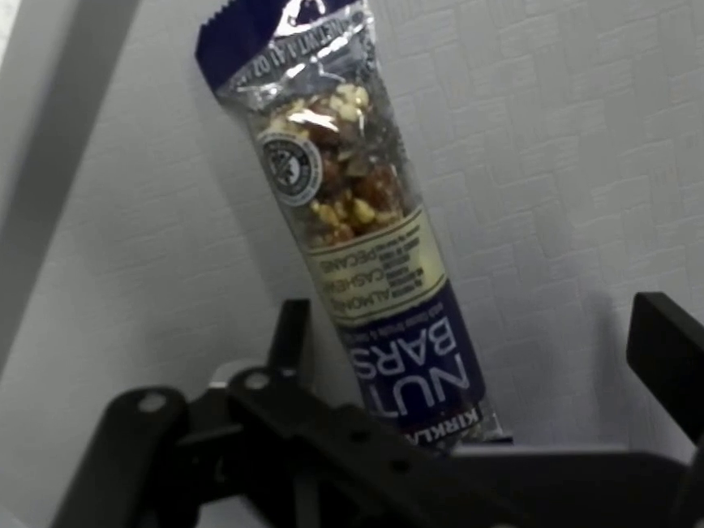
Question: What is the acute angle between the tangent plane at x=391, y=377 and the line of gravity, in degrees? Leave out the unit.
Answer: 86

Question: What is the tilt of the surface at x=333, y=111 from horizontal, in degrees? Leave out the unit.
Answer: 18

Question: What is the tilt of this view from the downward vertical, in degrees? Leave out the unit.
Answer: 21

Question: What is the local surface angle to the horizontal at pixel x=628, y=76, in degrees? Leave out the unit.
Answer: 1

